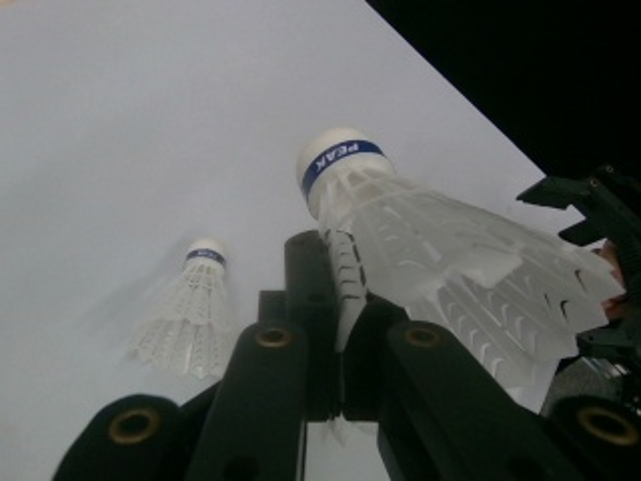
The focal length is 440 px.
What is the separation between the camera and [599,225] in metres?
0.312

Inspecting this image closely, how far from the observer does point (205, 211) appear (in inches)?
11.80

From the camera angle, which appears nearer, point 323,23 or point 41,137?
point 41,137

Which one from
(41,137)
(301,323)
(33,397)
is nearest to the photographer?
(301,323)

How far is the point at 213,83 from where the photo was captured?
1.134 ft

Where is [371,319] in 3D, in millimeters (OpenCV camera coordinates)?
(9, 14, 80)

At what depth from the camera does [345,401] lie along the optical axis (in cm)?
8.1

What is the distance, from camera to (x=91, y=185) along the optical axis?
0.886 feet

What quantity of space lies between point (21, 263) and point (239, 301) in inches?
5.18

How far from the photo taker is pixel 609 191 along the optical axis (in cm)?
31.0

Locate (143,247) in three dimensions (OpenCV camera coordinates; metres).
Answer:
(-0.114, 0.005, 0.271)

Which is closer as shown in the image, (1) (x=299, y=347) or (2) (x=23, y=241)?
(1) (x=299, y=347)

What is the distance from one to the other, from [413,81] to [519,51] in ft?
1.203

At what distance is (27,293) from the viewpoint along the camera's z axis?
0.231 m

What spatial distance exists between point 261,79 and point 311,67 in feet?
0.185

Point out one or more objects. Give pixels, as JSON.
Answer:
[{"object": "shuttlecock", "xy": [417, 241]}]

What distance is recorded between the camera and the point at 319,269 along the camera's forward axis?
0.092 meters

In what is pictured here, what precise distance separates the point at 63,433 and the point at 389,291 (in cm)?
21.5
